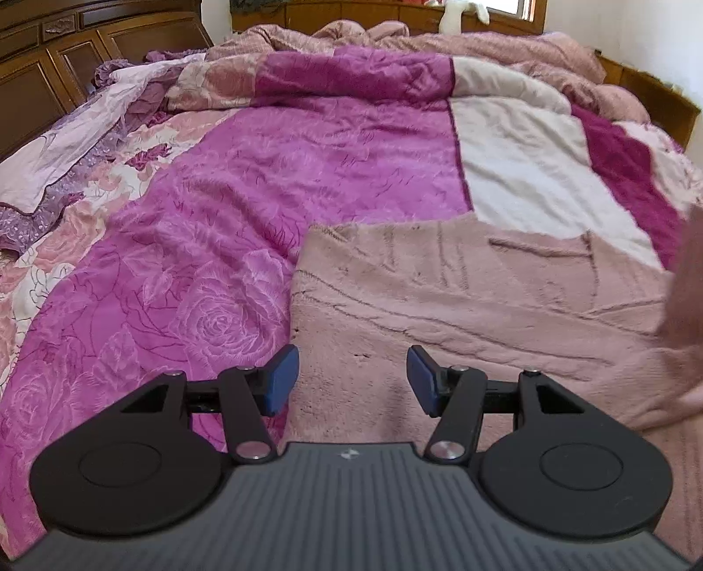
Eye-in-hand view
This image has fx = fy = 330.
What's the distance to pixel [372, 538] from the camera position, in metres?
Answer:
Looks like 0.039 m.
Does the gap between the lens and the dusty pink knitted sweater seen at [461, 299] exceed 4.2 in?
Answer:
yep
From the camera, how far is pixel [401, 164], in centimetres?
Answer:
40.7 cm.
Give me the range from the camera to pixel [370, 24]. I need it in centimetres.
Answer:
Approximately 171.0 cm.
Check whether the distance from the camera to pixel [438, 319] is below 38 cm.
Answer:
yep
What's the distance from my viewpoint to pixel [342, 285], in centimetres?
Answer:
Its depth is about 23.3 cm.
